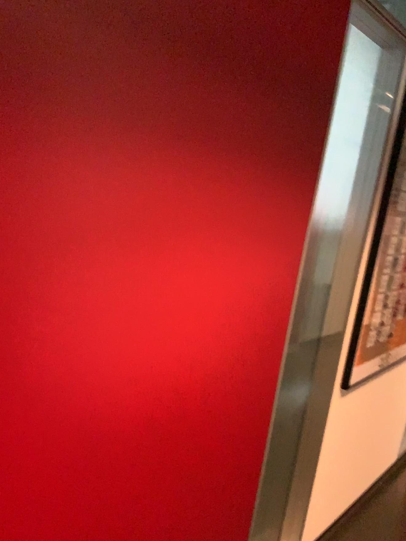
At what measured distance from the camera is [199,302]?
1.18 meters

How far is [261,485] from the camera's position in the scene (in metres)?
2.13

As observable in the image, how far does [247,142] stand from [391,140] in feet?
2.92

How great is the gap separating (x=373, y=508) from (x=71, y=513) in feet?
7.19

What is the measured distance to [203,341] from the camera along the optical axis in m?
1.23

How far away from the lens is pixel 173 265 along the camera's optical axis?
3.54ft

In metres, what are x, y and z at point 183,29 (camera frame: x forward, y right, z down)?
(0.94, -0.04, -0.46)

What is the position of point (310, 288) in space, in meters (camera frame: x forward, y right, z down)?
(1.99, 0.43, 0.07)

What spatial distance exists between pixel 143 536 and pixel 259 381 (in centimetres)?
54

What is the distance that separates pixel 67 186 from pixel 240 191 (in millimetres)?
503

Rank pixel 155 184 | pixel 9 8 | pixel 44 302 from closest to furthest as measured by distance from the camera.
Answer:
1. pixel 9 8
2. pixel 44 302
3. pixel 155 184

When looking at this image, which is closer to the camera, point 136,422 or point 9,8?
point 9,8

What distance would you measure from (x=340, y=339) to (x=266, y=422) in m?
0.54

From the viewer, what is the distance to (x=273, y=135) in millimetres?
1259

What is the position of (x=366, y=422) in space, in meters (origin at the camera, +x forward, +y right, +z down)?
(2.51, 0.82, 0.77)

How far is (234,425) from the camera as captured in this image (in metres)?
1.45

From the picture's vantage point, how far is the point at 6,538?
2.95ft

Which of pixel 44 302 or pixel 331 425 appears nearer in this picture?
pixel 44 302

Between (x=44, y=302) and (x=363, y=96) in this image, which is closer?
(x=44, y=302)

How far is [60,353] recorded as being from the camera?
89 centimetres

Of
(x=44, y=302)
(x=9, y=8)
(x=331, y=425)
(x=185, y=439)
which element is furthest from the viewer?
(x=331, y=425)

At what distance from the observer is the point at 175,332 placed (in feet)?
3.74

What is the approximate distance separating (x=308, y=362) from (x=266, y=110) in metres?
1.13
